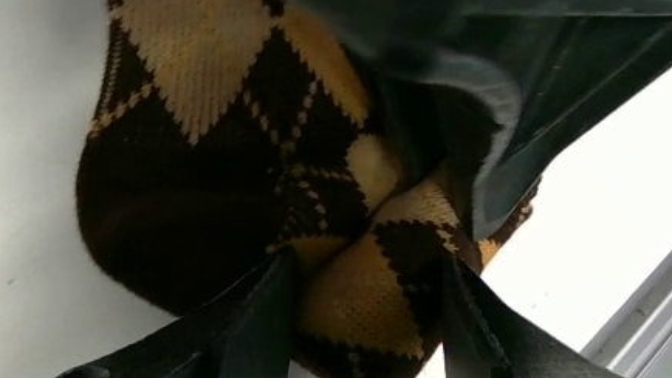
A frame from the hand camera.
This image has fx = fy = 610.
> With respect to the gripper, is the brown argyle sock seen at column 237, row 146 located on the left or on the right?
left
